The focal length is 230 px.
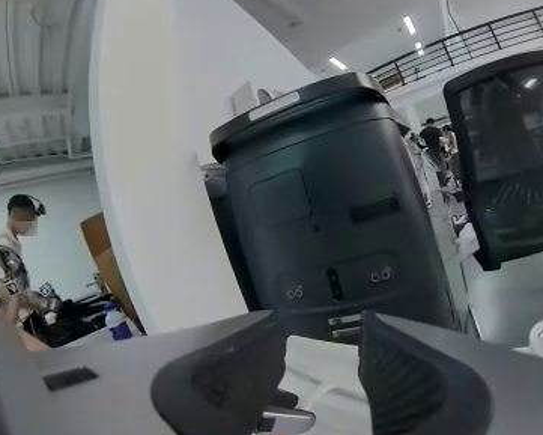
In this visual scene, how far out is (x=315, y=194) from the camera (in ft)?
1.752

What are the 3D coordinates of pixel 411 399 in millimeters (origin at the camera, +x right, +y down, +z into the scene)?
(46, 69, 61)

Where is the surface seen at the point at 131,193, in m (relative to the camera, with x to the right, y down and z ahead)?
(-0.316, -0.049, 0.495)

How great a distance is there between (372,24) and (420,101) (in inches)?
92.28

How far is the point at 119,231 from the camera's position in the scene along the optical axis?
0.467m

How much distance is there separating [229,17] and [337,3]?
12.259ft

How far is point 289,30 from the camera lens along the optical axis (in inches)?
185.93

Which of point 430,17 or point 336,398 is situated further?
point 430,17

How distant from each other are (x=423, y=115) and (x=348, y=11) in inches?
124.63

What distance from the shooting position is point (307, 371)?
14.16 inches

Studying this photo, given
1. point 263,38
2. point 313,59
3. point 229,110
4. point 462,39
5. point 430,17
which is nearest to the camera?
point 229,110

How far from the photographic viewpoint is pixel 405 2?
3266 mm

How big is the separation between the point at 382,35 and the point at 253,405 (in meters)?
6.642

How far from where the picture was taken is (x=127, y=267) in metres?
0.486

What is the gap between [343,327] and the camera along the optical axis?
0.550m

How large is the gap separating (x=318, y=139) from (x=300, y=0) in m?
5.767

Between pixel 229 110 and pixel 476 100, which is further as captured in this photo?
pixel 229 110

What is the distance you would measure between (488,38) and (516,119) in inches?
216.35

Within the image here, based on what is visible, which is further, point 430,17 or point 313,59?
point 313,59

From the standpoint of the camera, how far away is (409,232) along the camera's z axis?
18.42 inches

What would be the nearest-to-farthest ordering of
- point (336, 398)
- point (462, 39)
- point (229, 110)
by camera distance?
point (336, 398) → point (229, 110) → point (462, 39)

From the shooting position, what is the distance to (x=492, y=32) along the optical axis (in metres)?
2.366

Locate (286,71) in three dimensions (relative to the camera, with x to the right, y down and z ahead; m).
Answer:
(0.121, -1.887, 2.633)
